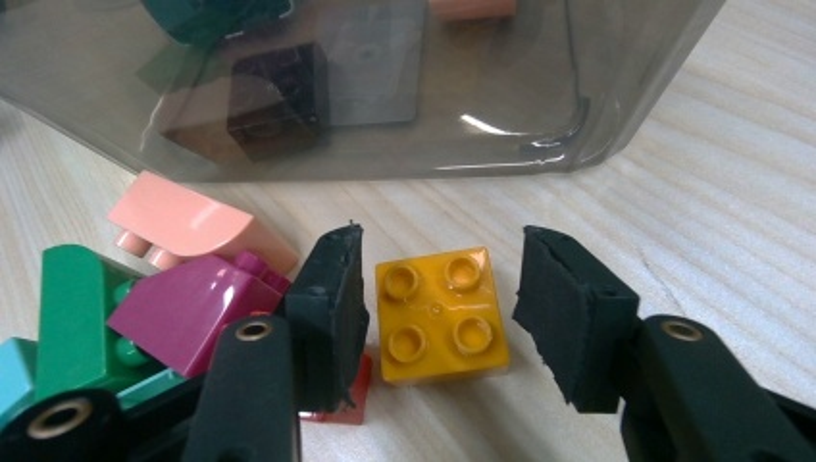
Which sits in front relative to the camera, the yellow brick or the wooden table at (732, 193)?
the yellow brick

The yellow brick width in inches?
approx. 1.0 inches

